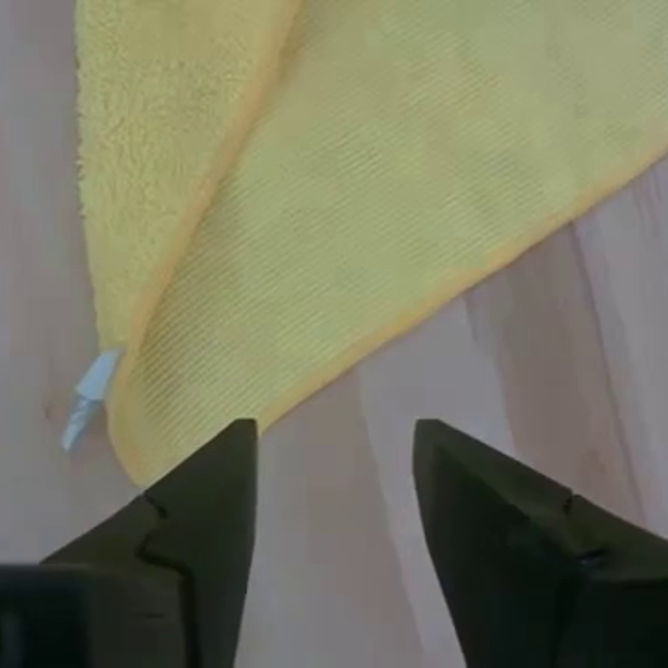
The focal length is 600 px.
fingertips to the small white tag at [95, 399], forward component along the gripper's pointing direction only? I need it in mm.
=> 70 mm
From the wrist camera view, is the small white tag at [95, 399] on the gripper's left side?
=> Yep
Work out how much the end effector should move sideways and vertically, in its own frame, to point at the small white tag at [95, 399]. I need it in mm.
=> Left 68 mm and down 27 mm
